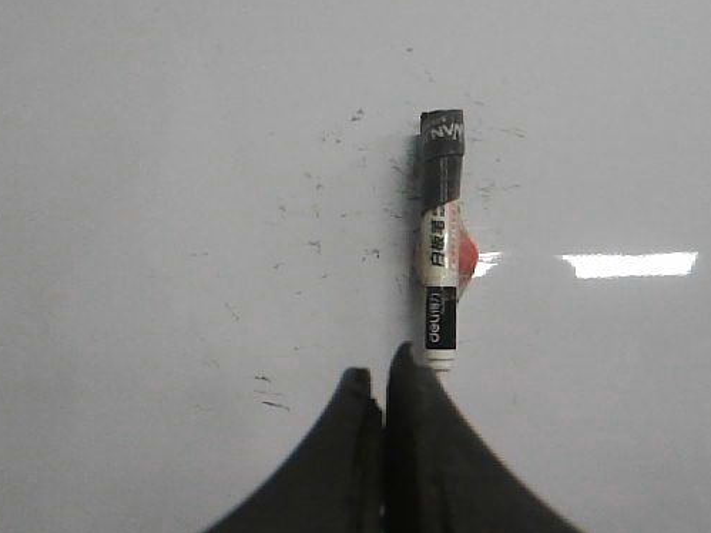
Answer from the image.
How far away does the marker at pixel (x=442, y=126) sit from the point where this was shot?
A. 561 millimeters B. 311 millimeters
B
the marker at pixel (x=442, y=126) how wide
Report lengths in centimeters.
1.8 centimeters.
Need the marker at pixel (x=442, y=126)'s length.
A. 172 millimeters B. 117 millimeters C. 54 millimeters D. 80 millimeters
B
